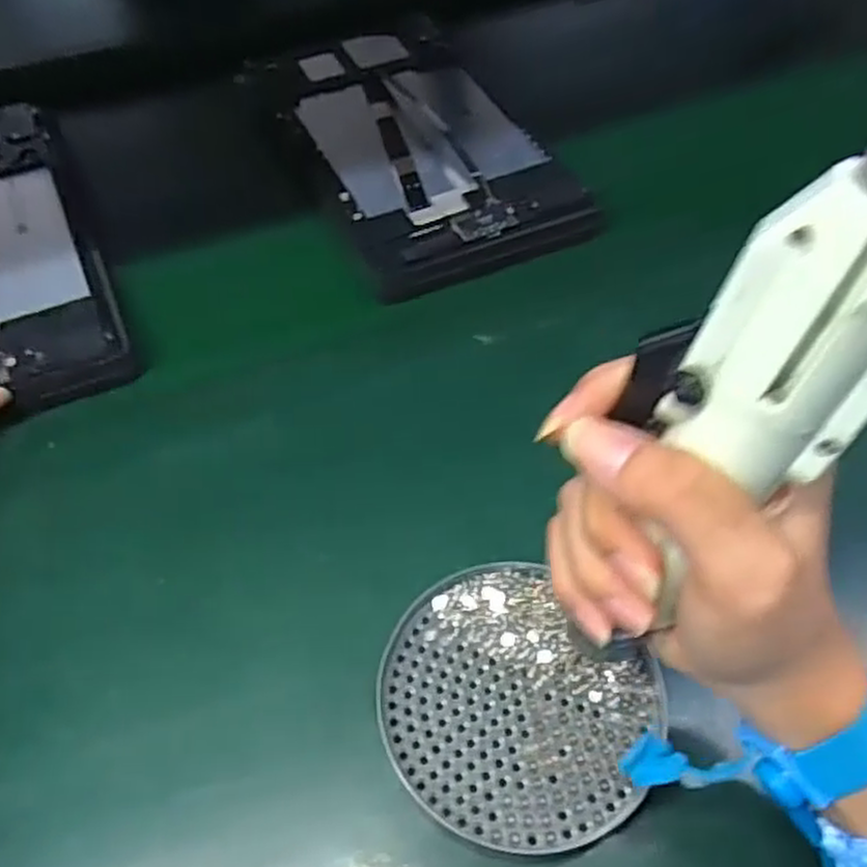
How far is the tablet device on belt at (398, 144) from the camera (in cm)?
52.4
